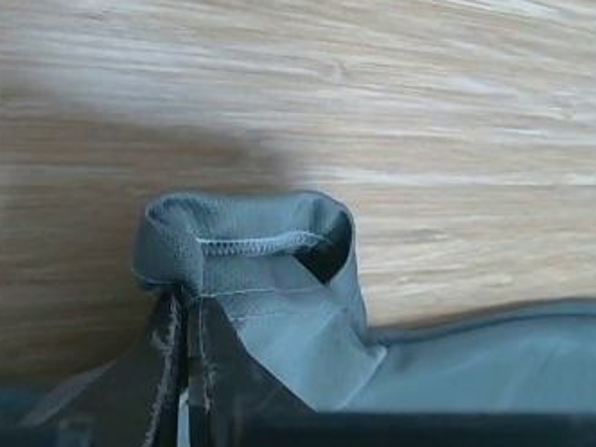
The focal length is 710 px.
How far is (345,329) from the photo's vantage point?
0.25m

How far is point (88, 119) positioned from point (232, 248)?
0.169 ft

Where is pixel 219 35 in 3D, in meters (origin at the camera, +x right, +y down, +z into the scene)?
(-0.021, -0.051, 0.190)

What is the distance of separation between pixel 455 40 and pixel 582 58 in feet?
0.23

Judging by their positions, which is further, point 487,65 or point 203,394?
point 487,65

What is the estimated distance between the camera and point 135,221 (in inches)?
7.65

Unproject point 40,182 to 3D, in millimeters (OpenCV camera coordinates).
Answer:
(-66, -11, 174)

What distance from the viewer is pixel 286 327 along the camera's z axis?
0.21m

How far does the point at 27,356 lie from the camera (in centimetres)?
18.9

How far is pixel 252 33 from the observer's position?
19.5 centimetres

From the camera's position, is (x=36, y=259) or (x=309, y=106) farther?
(x=309, y=106)

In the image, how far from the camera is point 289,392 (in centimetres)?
8.8

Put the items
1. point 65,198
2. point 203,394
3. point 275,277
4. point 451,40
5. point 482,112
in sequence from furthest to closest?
point 482,112
point 451,40
point 275,277
point 65,198
point 203,394

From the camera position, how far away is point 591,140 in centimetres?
30.8

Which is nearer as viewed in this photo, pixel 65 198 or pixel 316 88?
pixel 65 198

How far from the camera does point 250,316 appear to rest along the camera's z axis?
7.77 inches

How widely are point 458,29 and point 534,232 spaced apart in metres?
0.10

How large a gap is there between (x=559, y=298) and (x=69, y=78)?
25.3cm

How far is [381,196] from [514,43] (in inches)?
2.89

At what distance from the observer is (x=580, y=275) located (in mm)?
342

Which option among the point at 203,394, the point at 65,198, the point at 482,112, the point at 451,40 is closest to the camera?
the point at 203,394

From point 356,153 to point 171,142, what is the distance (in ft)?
0.22

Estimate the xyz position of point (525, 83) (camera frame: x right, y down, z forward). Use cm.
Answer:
(8.2, -5.2, 27.0)
